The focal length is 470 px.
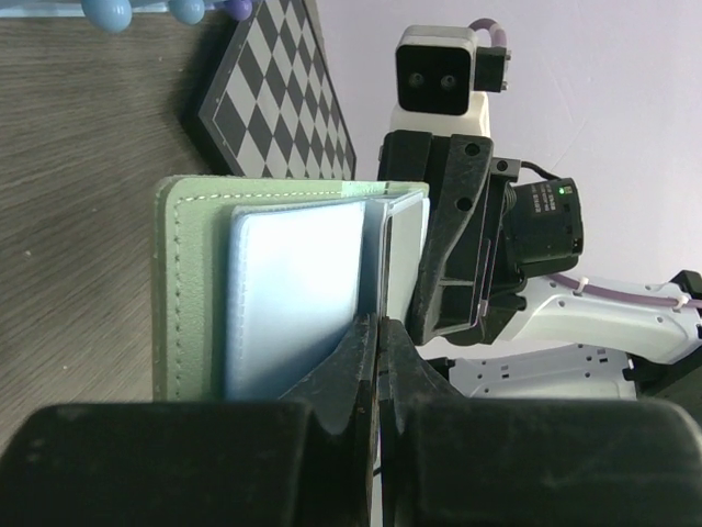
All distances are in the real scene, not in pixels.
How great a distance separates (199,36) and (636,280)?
770 mm

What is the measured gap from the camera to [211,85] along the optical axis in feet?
1.076

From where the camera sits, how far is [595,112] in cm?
68.9

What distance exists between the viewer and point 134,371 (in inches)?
10.36

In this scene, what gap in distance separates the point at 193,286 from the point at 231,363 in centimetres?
1.7

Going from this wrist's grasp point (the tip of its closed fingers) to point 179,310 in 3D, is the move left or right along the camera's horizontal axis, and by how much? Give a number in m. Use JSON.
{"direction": "left", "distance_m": 0.036}

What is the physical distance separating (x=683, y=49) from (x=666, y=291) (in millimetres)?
446

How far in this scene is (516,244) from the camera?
31.8 cm

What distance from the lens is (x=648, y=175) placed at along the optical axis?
0.714 metres

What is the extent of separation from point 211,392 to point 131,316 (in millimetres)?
199

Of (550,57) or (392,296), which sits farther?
(550,57)

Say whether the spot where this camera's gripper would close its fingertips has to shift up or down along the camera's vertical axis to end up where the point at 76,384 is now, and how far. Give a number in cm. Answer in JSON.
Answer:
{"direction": "down", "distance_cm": 3.7}

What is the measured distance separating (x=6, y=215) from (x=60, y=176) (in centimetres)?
3.6

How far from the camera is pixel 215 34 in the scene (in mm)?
383

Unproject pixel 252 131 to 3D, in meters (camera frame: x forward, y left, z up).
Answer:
(0.385, 0.078, 0.106)

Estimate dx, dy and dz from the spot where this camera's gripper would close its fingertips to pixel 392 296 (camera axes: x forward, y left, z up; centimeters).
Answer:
(1.0, -0.7, 0.8)

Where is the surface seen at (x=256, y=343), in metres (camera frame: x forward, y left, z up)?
(0.093, 0.018, -0.015)

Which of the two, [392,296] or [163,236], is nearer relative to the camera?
[163,236]

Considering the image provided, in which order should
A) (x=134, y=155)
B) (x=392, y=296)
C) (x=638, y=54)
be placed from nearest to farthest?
(x=392, y=296)
(x=134, y=155)
(x=638, y=54)

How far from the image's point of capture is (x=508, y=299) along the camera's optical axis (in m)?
0.371

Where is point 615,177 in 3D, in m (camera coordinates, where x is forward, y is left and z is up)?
(0.723, -0.422, 0.137)

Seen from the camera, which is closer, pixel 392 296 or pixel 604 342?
pixel 392 296

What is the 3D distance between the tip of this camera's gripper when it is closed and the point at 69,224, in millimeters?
166

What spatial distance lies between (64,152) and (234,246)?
0.193 m

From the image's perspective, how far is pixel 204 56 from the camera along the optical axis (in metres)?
0.366

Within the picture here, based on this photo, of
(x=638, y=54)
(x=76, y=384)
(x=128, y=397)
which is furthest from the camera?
(x=638, y=54)

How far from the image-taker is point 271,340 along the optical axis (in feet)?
0.320
